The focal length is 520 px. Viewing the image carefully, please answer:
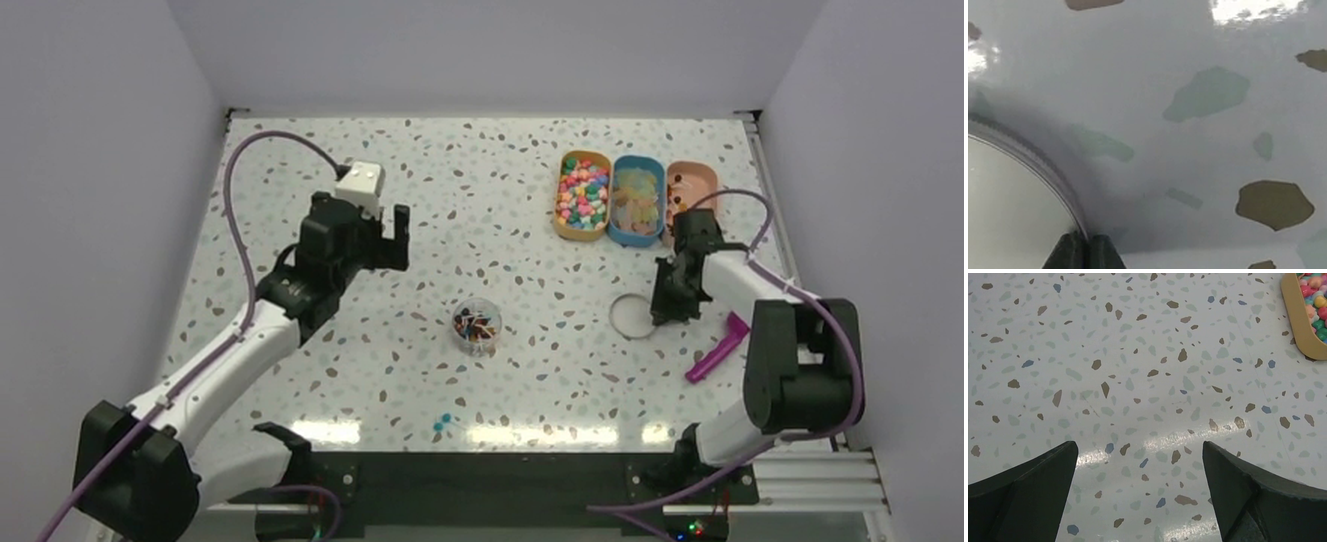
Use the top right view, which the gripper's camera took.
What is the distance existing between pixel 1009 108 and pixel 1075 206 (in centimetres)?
3.2

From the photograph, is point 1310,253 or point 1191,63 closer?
point 1191,63

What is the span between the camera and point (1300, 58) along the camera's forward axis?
12.3 centimetres

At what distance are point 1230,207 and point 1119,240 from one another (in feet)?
0.107

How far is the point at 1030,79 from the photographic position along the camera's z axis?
0.124 meters

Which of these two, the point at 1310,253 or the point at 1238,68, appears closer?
the point at 1238,68

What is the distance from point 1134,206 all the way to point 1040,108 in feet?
0.123

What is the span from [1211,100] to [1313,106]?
0.079ft

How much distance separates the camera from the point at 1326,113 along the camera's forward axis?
130mm

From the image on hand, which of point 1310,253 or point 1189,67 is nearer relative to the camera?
point 1189,67

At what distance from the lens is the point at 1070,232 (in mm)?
142

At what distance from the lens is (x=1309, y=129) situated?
13.2cm

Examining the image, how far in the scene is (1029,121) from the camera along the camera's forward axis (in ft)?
0.423

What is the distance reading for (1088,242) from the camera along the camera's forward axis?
0.143 meters

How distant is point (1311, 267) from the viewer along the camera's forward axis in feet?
0.505

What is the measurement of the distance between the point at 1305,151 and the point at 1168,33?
0.153ft

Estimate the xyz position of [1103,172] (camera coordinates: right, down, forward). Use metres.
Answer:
(-0.012, 0.010, 0.137)

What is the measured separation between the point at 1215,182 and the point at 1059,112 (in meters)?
0.045

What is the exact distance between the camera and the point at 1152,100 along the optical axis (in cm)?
12.7

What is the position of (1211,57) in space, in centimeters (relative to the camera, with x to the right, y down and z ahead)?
(1.4, -1.7, 12.3)

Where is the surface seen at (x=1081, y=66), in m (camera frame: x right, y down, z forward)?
(-0.015, -0.016, 0.123)
